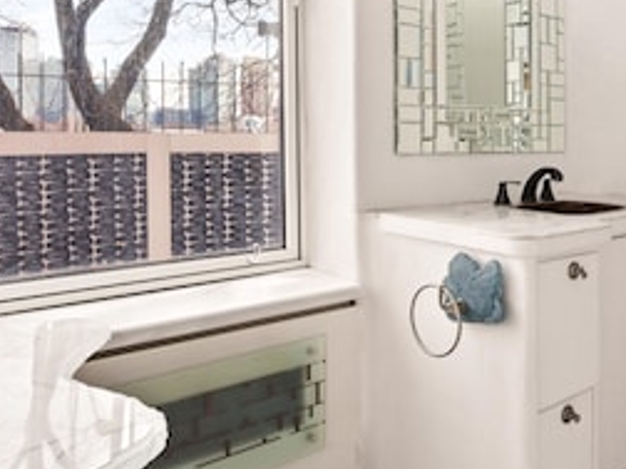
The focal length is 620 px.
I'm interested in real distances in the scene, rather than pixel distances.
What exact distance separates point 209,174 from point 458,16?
1066 millimetres

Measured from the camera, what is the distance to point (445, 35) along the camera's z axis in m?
2.23

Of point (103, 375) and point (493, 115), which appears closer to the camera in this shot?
point (103, 375)

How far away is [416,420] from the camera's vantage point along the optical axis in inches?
82.1

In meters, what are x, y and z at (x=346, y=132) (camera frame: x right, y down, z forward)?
(0.13, -0.35, 2.13)

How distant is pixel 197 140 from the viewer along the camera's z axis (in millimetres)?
2196

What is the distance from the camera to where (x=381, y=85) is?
7.01ft

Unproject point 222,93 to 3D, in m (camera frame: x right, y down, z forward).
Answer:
(-0.28, -0.49, 2.21)

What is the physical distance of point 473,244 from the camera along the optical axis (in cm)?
176

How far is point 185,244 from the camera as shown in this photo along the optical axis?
2.23m

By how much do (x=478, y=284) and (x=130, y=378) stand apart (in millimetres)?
907

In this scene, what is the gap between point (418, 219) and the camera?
193cm

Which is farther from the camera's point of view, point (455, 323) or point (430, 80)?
point (430, 80)

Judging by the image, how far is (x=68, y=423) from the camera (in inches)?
46.8

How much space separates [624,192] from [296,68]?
5.03 ft

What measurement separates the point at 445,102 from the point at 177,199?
0.98 metres

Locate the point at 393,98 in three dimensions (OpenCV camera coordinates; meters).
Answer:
(0.29, -0.49, 2.17)

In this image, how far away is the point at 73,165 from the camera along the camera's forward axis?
6.74 feet

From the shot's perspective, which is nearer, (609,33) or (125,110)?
(125,110)

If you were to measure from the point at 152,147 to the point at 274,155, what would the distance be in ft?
1.34

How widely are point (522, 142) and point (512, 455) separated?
127cm
